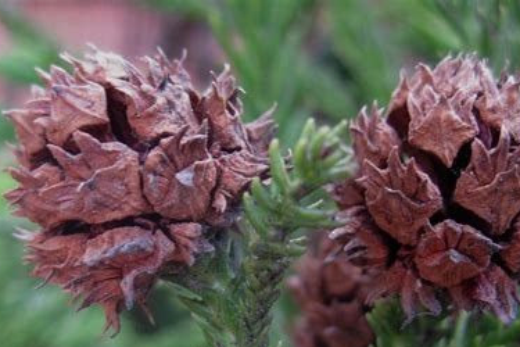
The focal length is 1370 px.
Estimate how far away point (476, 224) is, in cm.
10.4
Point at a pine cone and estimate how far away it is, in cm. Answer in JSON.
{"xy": [128, 174], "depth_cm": 10.1}
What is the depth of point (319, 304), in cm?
13.2
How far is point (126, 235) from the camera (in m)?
0.10
